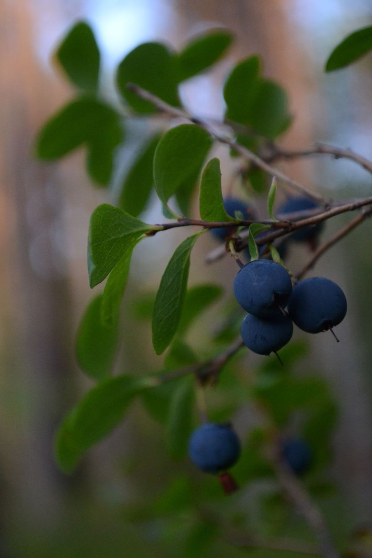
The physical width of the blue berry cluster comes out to 16 millimeters.
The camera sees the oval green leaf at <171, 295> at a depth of 112 millimeters.
